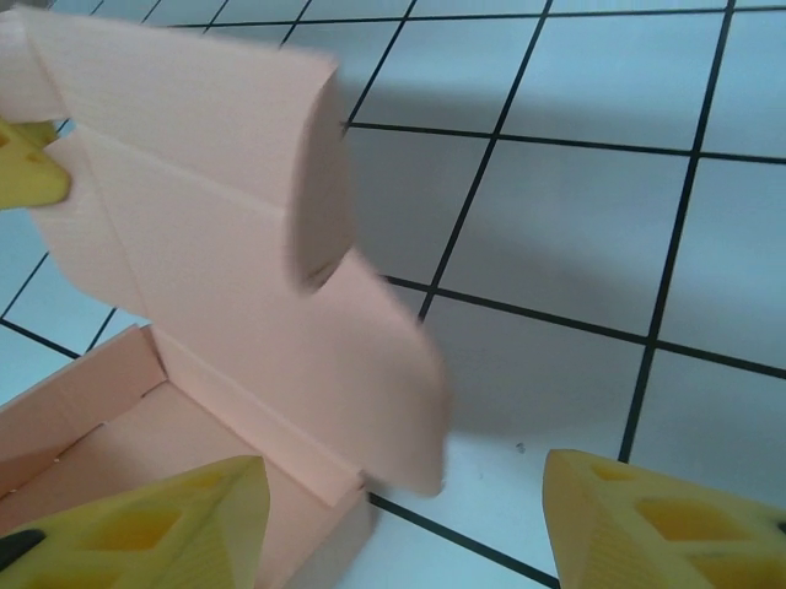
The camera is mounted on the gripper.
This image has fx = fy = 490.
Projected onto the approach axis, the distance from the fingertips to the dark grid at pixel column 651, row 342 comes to 0.103 meters.
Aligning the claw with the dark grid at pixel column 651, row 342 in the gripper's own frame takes 0.104 meters to the right and 0.033 meters down.
